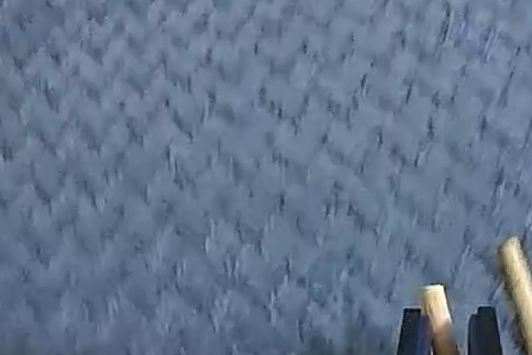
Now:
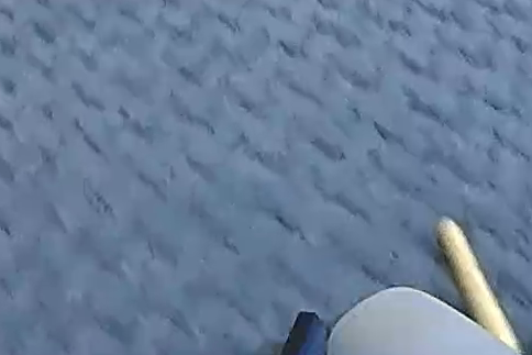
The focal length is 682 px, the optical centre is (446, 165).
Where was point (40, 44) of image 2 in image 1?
[129, 14]
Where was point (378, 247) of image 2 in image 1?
[443, 256]
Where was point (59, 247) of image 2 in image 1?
[141, 214]
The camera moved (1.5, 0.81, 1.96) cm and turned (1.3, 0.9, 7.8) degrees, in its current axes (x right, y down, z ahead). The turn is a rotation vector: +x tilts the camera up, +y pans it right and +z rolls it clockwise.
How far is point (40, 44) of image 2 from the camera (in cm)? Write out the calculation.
In image 1: (129, 14)
Lens distortion: too large to triangulate
Estimated depth ≈ 19.4 cm
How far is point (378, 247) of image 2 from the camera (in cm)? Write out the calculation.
In image 1: (443, 256)
Lens distortion: small
Without the rotation = (443, 256) rotated by (-1.3, -0.9, -7.8) degrees = (446, 272)
Shift in x = 446 - 378 = 68 px
Pixels from centre = 446 - 446 = 0 px
Depth = (focal length · move right - pixels from centre · move ahead) / shift = (682 · 1.5 - 0 · 1.96) / 68 = (1023 - 0) / 68 = 1023 / 68 = 15.0 cm
